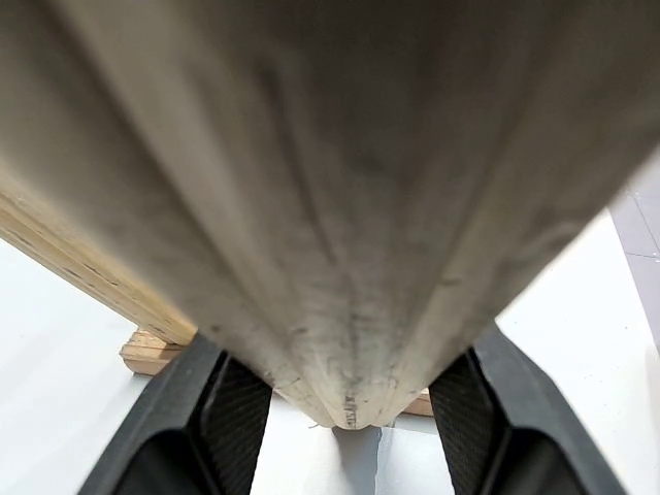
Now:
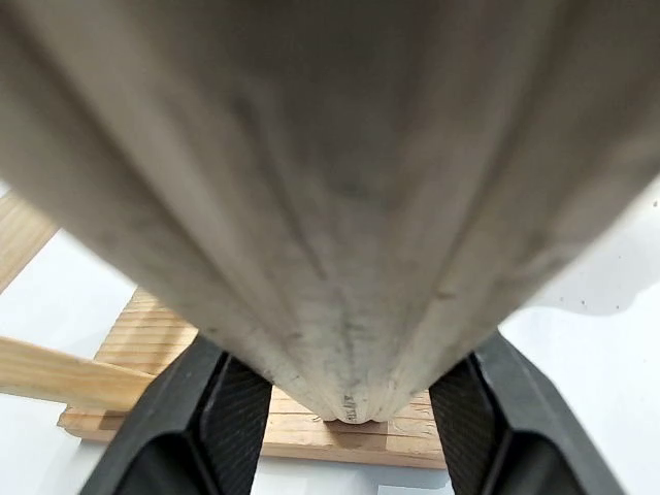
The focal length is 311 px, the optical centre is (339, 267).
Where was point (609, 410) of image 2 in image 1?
hidden
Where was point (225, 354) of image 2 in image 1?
on the gripper
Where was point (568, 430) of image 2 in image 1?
on the gripper
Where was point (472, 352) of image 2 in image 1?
on the gripper
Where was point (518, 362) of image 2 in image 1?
on the gripper
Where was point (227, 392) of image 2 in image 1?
on the gripper
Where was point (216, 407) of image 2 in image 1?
on the gripper
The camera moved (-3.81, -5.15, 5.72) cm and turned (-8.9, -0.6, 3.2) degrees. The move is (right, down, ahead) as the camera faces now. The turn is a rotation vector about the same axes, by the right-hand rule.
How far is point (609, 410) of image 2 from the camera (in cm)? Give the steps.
Same point in image 1: hidden, so can't triangulate
Depth by eye ~ 16.5 cm
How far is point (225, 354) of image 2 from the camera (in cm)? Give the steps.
Same point in image 1: it moves with the camera, so can't triangulate
Depth by eye ~ 6.6 cm
